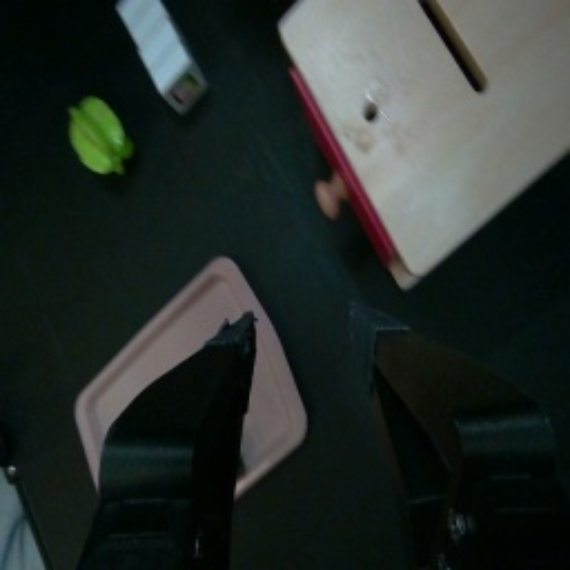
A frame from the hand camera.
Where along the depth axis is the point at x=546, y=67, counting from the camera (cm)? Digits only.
19.1
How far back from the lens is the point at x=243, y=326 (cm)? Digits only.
12.8
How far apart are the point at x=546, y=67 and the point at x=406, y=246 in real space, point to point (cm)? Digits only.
10.4
